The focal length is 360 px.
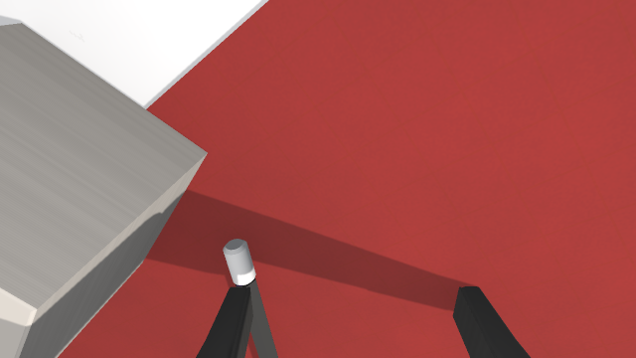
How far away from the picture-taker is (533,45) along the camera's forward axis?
7.0cm

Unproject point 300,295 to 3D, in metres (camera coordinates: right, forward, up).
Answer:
(-0.006, 0.116, -0.037)

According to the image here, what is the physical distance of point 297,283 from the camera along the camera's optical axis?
11.4 centimetres

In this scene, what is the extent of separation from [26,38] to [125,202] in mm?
51

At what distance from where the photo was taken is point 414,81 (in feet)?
0.255

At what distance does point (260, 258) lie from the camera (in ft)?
0.366

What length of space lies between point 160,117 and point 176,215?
0.102ft

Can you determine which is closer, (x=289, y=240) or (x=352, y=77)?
(x=352, y=77)

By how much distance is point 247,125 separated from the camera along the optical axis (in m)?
0.091

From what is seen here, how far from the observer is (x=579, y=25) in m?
0.067

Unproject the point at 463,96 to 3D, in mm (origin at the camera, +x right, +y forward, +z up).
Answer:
(31, 77, 17)

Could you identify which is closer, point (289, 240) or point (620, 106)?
point (620, 106)

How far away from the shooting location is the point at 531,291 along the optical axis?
0.098m

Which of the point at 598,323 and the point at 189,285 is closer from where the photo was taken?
the point at 598,323

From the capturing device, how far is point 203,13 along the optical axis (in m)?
0.081

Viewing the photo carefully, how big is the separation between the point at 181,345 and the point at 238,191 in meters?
0.081

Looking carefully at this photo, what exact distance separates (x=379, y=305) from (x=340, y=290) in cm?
1.3
